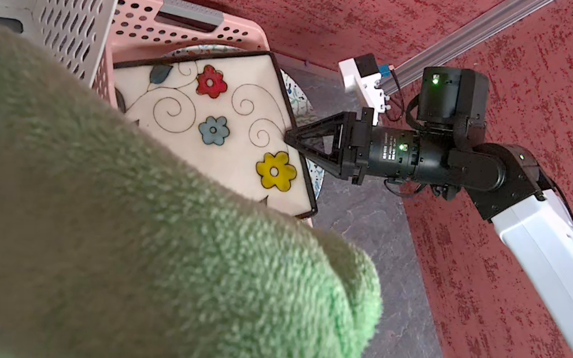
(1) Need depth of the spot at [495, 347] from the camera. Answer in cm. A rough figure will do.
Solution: 72
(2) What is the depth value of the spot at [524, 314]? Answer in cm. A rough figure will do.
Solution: 68
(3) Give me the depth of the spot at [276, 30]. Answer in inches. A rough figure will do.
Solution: 25
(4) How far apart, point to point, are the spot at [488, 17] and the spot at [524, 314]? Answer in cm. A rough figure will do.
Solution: 51
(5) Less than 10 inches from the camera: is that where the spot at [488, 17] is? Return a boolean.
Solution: False
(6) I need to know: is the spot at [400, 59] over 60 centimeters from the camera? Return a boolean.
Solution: True
